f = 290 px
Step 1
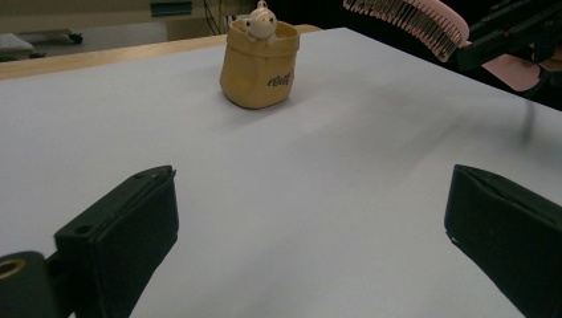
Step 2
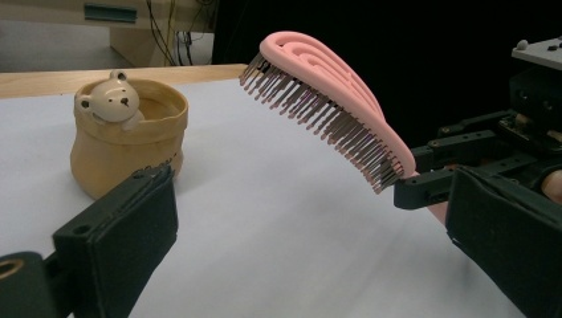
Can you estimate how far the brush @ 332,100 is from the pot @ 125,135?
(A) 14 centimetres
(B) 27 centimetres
A
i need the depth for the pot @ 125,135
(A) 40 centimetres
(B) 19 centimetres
B
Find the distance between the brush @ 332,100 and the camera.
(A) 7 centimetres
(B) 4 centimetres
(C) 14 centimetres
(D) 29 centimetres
C
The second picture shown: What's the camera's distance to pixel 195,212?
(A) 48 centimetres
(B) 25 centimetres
B
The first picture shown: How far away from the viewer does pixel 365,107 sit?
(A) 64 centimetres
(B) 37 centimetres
B
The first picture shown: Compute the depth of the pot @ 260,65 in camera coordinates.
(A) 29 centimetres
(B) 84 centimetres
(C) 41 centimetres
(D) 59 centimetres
A
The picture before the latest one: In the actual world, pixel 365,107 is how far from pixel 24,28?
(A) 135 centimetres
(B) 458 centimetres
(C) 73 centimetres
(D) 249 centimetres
A
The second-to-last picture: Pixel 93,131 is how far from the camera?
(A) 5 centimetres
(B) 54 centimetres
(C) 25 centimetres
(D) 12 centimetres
C
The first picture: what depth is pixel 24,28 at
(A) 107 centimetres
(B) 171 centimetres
A
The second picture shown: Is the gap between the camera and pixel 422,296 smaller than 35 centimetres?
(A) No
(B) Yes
B
